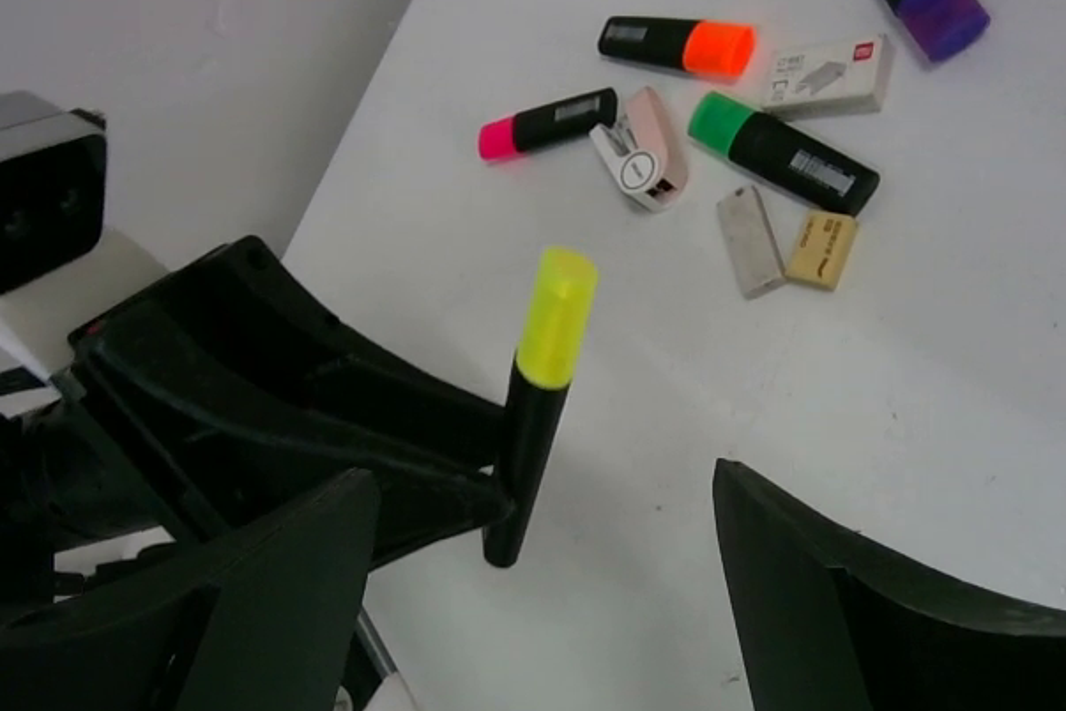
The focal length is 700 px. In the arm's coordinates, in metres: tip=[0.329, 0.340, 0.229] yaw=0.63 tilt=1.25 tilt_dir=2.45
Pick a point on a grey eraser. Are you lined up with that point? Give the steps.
Grey eraser: pixel (746, 239)
Going straight down, the gripper lands at: (844, 535)
Offset right in the image ~ -0.024 m
Offset up in the image ~ 0.142 m
Image right, in the arm's axes = (cos(yaw), sin(yaw)) = (cos(0.63), sin(0.63)) = (0.808, 0.589)
Image up, in the arm's axes = (-sin(yaw), cos(yaw)) = (-0.589, 0.808)
Move = offset right * image right + offset up * image up = -0.024 * (0.808, 0.589) + 0.142 * (-0.589, 0.808) = (-0.103, 0.101) m
Goal = tip + move = (0.329, 0.340) + (-0.103, 0.101) = (0.226, 0.441) m
Length of the move = sqrt((-0.103)**2 + 0.101**2) = 0.144 m
Lined up (within 0.02 m)? 0.144 >= 0.02, so no
